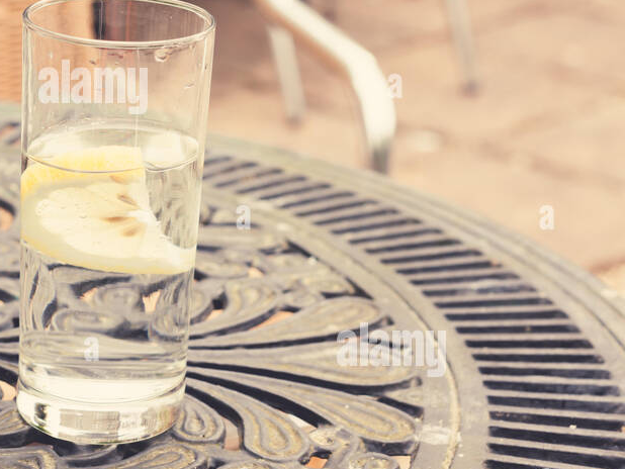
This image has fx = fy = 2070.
Input: Depth reading at the glass of water at 107,210?
Output: Around 734 millimetres.
Input: Compare the depth of the spot at 399,225 and the spot at 241,416. Which is farther?
Output: The spot at 399,225.
Input: Can you tell if the lemon slice at 97,213 is more than 400 millimetres away from the camera? (yes/no)
Output: Yes.
Input: what is the distance from camera to the spot at 266,265 minus the distance to the spot at 73,165
Output: Around 141 millimetres.
Input: Length of the straight line joining the glass of water at 107,210 and the lemon slice at 97,213?
Output: Around 4 millimetres.
